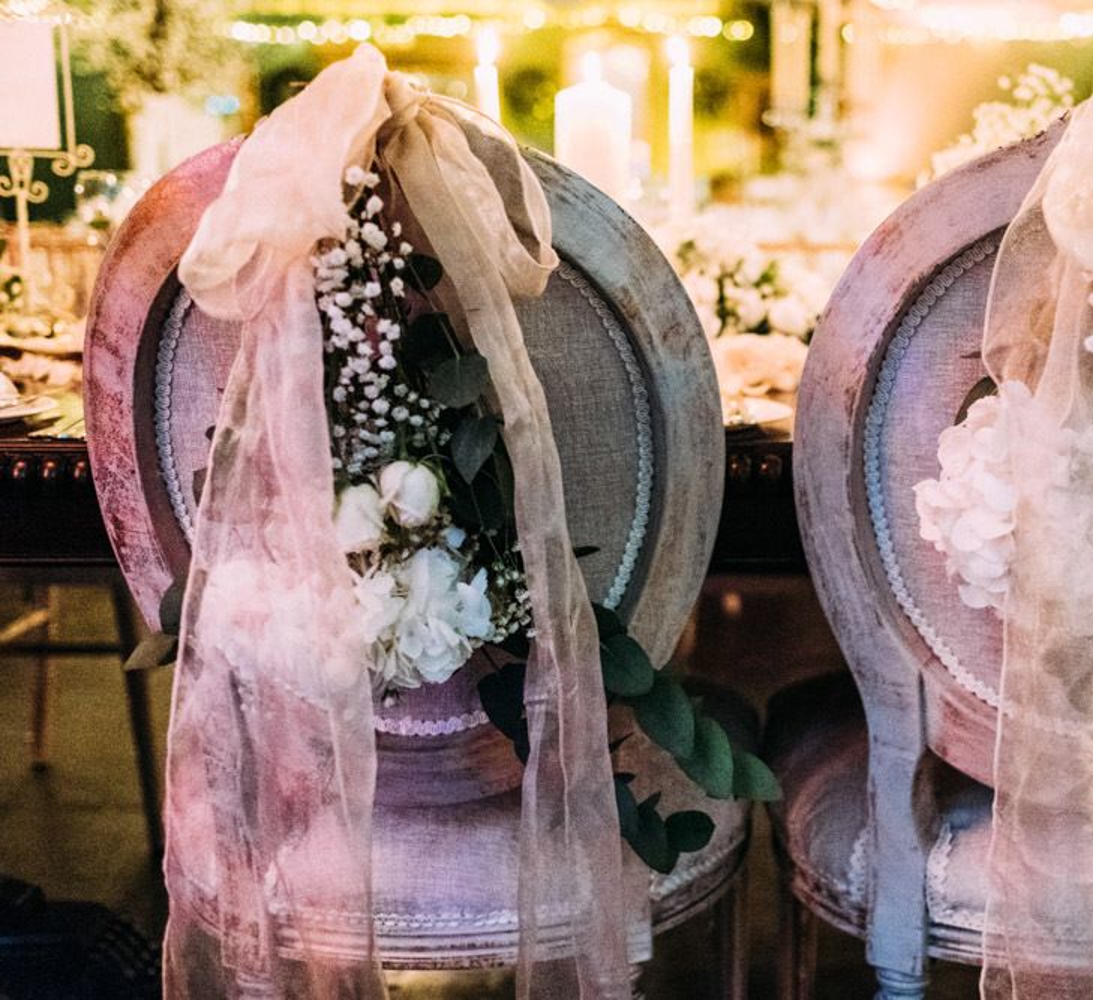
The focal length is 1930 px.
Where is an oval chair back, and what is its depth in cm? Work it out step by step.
Location: (873, 516)
Edge pixels: (885, 966), (927, 186)
Span in pixels = sqrt((927 - 885)^2 + (966 - 186)^2) = 781 px
Actual span ≈ 62.5 cm
Depth = focal length * actual span / span in pixels = 1930 * 62.5 / 781 = 154.4 cm
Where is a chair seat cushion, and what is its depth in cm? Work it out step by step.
Location: (480, 870)
Edge pixels: (210, 928), (745, 816)
Span in pixels = sqrt((745 - 210)^2 + (928 - 816)^2) = 547 px
Actual span ≈ 43.7 cm
Depth = focal length * actual span / span in pixels = 1930 * 43.7 / 547 = 154.2 cm
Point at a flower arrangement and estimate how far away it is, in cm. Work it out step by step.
Location: (464, 522)
Edge pixels: (314, 258), (667, 870)
Span in pixels = sqrt((667 - 314)^2 + (870 - 258)^2) = 707 px
Actual span ≈ 51.6 cm
Depth = focal length * actual span / span in pixels = 1930 * 51.6 / 707 = 140.9 cm
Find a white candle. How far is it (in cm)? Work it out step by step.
Location: (681, 129)
Edge pixels: (679, 38), (681, 218)
Span in pixels = sqrt((681 - 679)^2 + (218 - 38)^2) = 180 px
Actual span ≈ 22.9 cm
Depth = focal length * actual span / span in pixels = 1930 * 22.9 / 180 = 245.5 cm
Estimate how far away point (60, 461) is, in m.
1.74
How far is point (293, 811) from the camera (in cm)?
142.9
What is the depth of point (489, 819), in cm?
158.1
